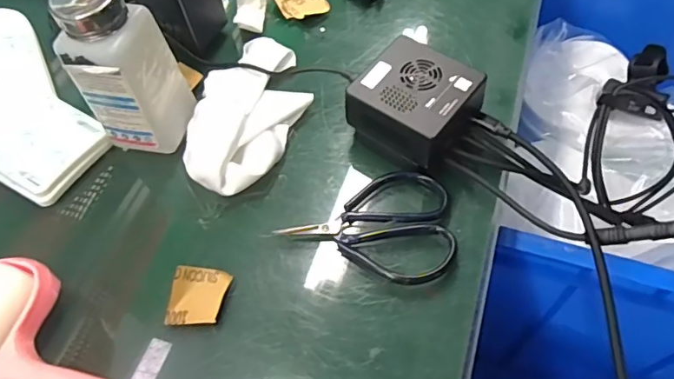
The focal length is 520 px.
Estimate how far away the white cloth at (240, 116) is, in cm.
41.1
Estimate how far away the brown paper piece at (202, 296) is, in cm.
33.1
